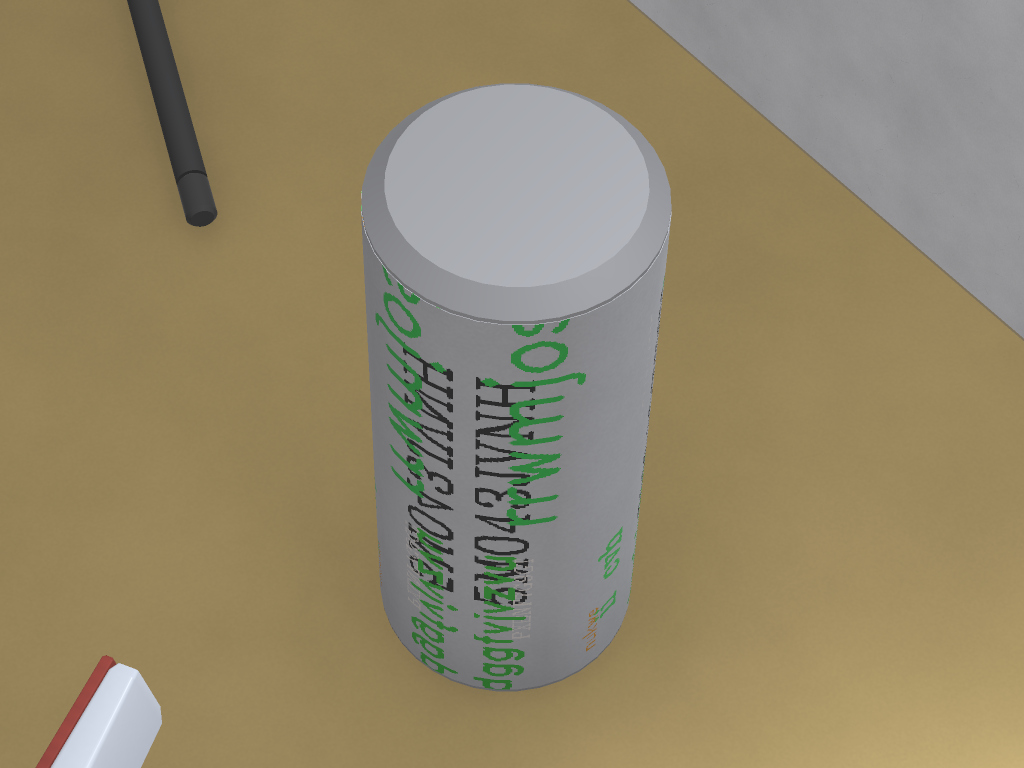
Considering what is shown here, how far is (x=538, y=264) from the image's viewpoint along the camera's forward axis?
0.41 metres

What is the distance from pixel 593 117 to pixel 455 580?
10.1 cm

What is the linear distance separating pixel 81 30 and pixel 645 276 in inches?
10.01

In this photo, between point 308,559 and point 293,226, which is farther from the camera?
point 293,226

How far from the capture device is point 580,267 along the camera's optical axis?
0.41 m

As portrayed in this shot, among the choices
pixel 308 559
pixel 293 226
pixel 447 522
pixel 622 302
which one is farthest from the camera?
pixel 293 226

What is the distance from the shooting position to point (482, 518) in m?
0.46

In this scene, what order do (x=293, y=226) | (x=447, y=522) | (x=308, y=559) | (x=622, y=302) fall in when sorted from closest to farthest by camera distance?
(x=622, y=302) < (x=447, y=522) < (x=308, y=559) < (x=293, y=226)

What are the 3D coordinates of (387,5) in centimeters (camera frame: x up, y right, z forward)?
(9.6, -3.2, 62.7)

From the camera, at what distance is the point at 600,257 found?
1.342ft

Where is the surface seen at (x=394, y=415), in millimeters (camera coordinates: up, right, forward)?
(-6, -21, 446)

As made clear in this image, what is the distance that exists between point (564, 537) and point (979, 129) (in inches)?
25.53

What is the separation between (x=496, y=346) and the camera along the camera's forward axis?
41.2 centimetres

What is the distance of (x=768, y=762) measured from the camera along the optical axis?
0.50 meters

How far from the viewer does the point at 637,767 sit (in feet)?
1.65

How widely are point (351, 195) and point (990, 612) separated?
181mm

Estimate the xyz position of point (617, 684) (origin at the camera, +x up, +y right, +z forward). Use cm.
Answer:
(-6.3, 2.2, 51.4)

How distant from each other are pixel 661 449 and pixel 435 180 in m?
0.15

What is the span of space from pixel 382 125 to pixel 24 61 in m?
0.09

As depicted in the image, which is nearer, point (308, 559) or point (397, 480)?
point (397, 480)

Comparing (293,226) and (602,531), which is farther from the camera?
(293,226)

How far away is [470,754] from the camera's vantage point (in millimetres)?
504

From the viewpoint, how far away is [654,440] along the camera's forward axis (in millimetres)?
550
